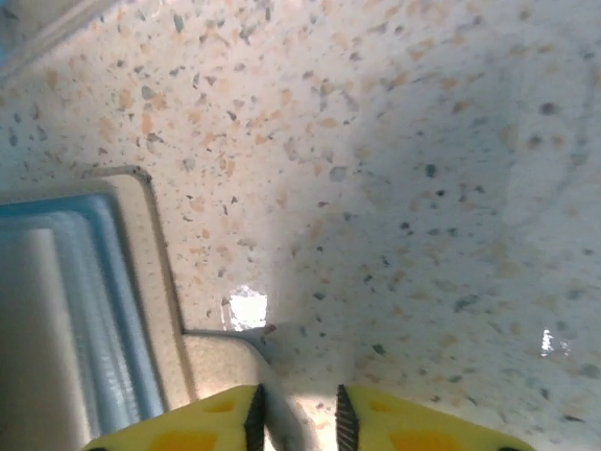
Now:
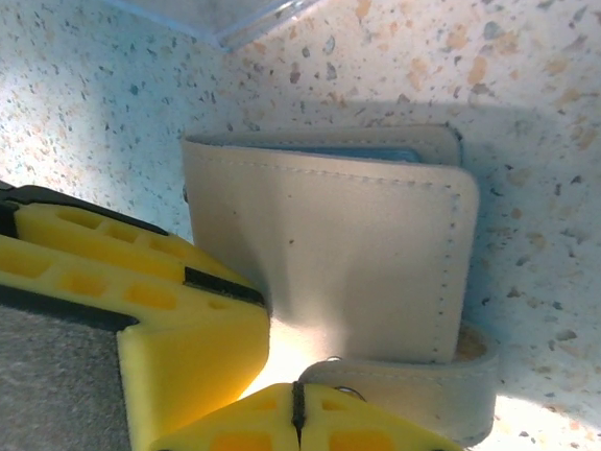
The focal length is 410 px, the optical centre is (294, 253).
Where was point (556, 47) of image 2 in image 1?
[190, 102]
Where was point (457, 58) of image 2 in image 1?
[130, 115]
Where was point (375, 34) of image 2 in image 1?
[67, 100]
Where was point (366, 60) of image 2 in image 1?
[66, 121]
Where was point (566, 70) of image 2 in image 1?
[201, 118]
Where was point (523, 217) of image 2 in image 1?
[210, 236]
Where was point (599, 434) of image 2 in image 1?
[316, 407]
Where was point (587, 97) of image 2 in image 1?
[220, 137]
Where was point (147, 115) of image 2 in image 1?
out of view
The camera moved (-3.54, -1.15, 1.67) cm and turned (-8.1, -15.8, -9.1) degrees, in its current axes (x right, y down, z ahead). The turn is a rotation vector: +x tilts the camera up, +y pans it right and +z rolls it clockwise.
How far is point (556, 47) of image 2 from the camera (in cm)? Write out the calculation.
Match in image 1: (190, 102)
Lens distortion: small
With the camera's turn undone = (190, 102) rotated by (8.1, 15.8, 9.1) degrees = (333, 30)
Disparity in x = 333 - 556 = -223 px
Pixels from centre = 333 - 294 = 39 px
Depth = (focal length * move right - pixels from centre * move ahead) / disparity = (410 * (-3.54) - 39 * 1.67) / (-223) = (-1451.4 - 65.13) / (-223) = -1516.53 / (-223) = 6.8 cm
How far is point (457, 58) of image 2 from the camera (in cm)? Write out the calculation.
Match in image 1: (130, 115)
Lens distortion: small
With the camera's turn undone = (130, 115) rotated by (8.1, 15.8, 9.1) degrees = (272, 42)
Disparity in x = 272 - 457 = -185 px
Pixels from centre = 272 - 294 = -22 px
Depth = (focal length * move right - pixels from centre * move ahead) / disparity = (410 * (-3.54) - (-22) * 1.67) / (-185) = (-1451.4 - (-36.74)) / (-185) = -1414.66 / (-185) = 7.6 cm
